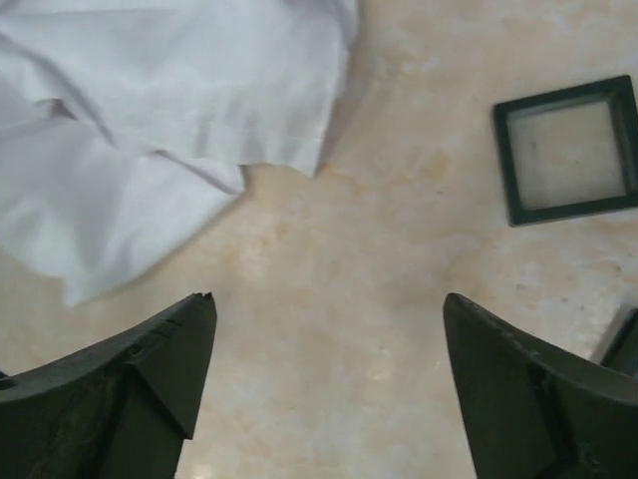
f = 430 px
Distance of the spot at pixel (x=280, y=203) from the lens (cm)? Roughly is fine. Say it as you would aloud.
Thirty-one centimetres.
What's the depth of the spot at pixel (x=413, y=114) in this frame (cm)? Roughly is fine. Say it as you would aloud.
Twenty-seven centimetres.
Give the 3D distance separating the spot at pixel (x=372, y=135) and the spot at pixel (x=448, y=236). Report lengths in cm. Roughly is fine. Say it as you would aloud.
Eight centimetres.
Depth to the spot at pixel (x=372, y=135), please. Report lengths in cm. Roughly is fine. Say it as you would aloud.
Twenty-eight centimetres.
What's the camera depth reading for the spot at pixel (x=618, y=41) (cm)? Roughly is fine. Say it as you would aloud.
Twenty-three centimetres.
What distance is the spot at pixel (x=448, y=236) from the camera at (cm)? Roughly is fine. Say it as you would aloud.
Twenty-six centimetres.
